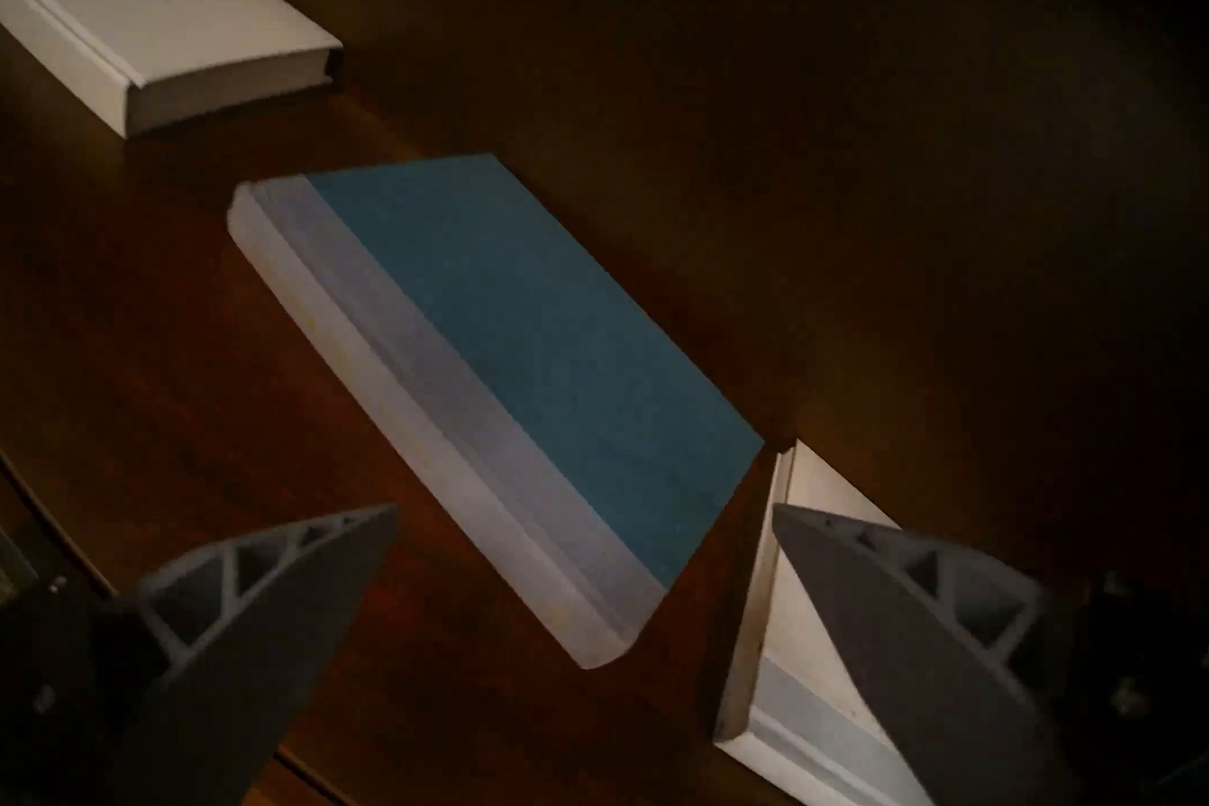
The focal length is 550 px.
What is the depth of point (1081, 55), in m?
0.20
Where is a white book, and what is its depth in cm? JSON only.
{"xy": [148, 24], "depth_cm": 25.0}
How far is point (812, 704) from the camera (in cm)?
22.2
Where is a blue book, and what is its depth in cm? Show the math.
Position in the image: (579, 448)
Endpoints: (343, 170), (682, 567)
Size in pixels = √((682 − 343)² + (567 − 170)²) = 522 px
True size ≈ 23.9 cm
Distance = focal length × true size ÷ size in pixels = 550 × 23.9 ÷ 522 = 25.2 cm
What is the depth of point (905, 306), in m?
0.29
